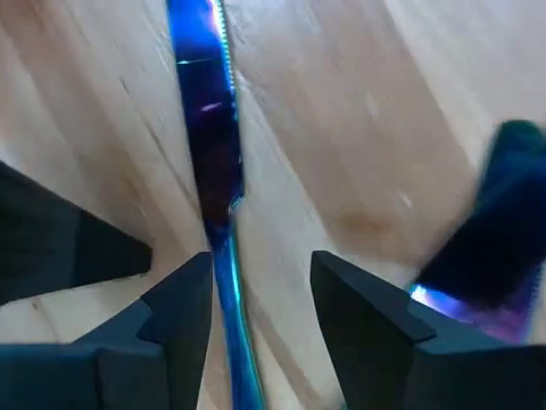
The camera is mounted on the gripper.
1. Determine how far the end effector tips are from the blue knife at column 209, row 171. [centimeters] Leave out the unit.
4.1
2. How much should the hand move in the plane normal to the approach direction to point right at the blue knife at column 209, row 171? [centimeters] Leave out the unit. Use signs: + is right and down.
(-1.8, -2.2)
